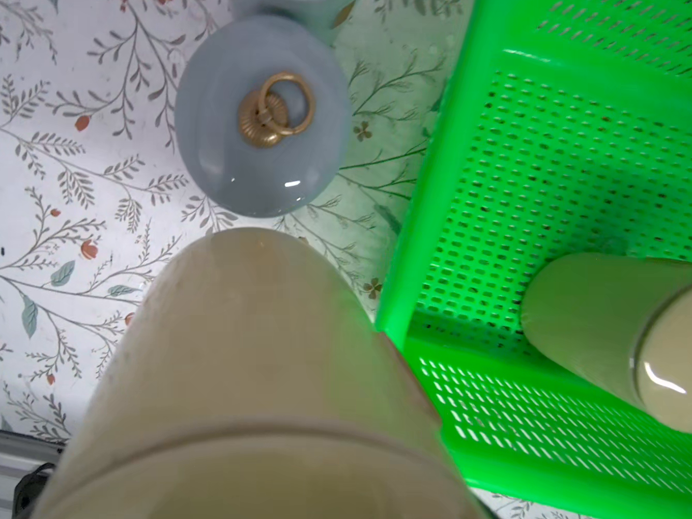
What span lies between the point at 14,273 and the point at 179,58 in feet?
0.601

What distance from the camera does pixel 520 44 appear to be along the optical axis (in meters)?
0.255

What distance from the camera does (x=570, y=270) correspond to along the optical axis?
26.8 centimetres

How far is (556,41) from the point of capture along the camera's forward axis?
25.1cm

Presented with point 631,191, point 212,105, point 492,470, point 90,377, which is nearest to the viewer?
point 212,105

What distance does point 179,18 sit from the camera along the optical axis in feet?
0.688

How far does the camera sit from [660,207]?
30.0cm

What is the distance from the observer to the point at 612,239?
11.75 inches

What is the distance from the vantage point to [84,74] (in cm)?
19.8

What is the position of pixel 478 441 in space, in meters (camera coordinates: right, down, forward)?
(0.068, 0.092, 0.205)

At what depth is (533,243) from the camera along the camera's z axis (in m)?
0.285

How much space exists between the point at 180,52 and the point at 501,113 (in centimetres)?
21.6

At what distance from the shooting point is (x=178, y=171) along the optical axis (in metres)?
0.221

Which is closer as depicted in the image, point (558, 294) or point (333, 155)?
point (333, 155)

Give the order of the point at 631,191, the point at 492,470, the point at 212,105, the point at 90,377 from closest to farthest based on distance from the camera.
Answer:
the point at 212,105, the point at 492,470, the point at 90,377, the point at 631,191

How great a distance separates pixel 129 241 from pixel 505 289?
275mm

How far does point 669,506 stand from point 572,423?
0.050 meters

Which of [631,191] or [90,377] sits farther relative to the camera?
[631,191]

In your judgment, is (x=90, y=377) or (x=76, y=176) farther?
(x=90, y=377)

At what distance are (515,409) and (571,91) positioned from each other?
7.78 inches

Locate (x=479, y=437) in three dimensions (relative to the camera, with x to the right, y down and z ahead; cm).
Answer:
(7.0, 9.2, 20.8)

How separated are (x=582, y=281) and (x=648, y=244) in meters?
0.085

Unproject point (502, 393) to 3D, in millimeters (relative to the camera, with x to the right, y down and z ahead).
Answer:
(102, 87, 265)
